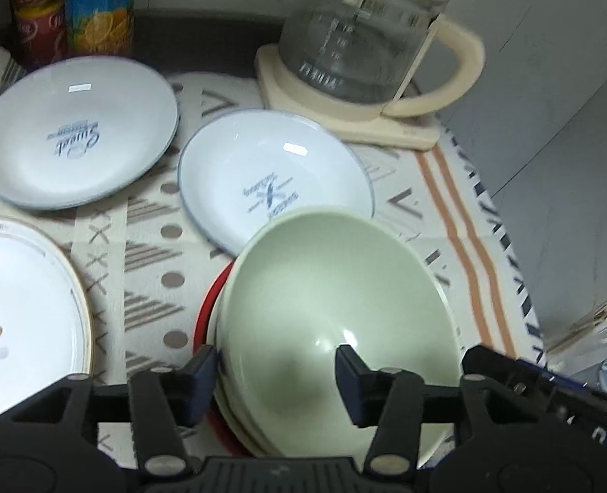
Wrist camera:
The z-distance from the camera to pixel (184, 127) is 0.368 m.
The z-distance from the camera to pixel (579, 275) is 0.811 m.
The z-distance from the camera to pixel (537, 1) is 0.470 m.
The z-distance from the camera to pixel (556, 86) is 0.676 m.
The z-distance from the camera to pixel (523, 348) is 0.369 m.
